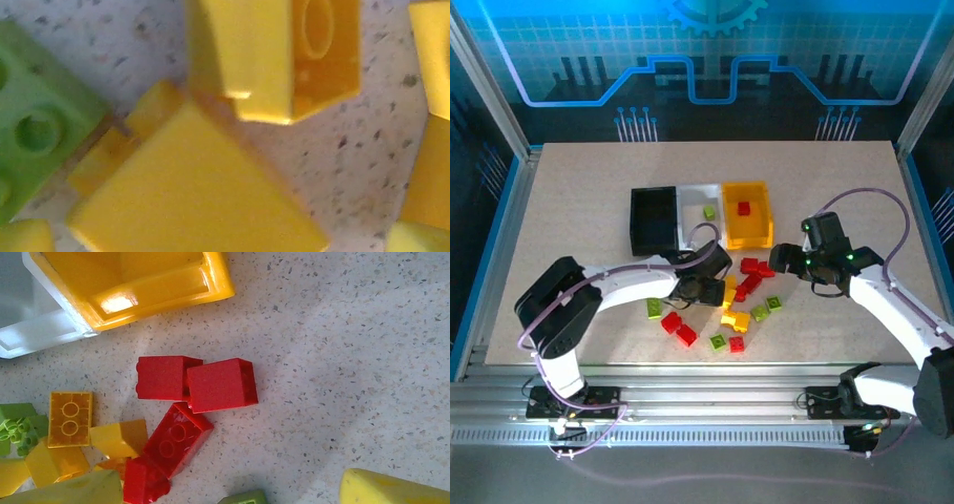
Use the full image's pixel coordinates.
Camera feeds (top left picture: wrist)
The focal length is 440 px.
- fingertip-to-flat yellow brick located at <195, 235> lateral offset: Left: 4 millimeters.
- wrist image vertical delta from the gripper axis to the flat yellow brick located at <195, 235>: Up: 13 millimeters.
